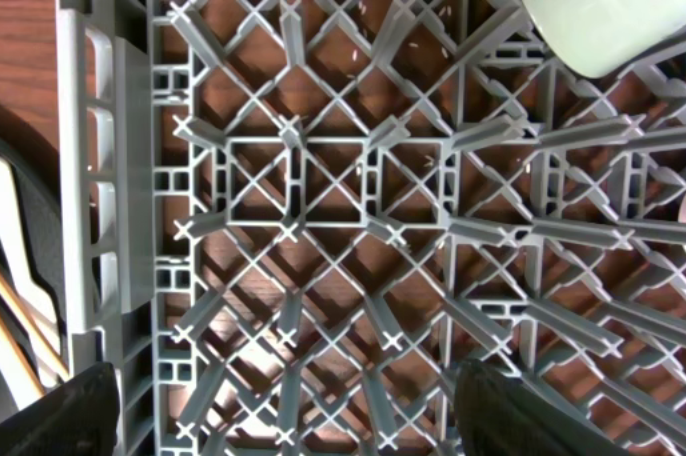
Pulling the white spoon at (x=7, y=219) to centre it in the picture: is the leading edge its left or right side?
Right.

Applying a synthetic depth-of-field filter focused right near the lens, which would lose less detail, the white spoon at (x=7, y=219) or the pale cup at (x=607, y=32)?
The pale cup.

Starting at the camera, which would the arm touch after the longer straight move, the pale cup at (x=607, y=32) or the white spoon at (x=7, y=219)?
The white spoon.

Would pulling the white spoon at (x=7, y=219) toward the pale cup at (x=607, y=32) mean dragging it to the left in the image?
No.

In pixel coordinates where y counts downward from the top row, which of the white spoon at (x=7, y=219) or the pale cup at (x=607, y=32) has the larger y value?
The white spoon.

